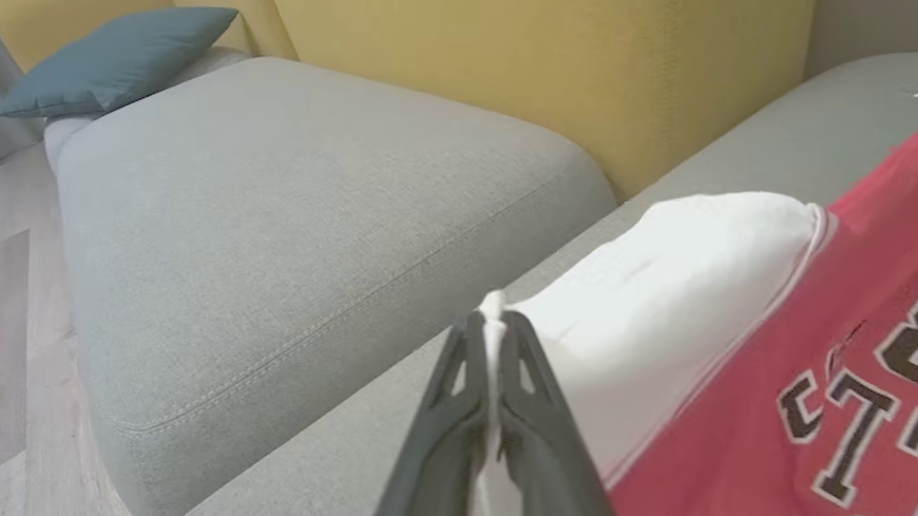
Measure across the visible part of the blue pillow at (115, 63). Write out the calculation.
Real size ≈ 65.3 cm
Edges: (0, 114), (236, 10)
Size in pixels = √((236 - 0)² + (114 - 10)²) = 258 px
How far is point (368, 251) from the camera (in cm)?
47.0
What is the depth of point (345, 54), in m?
1.05
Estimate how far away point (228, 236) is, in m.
0.51
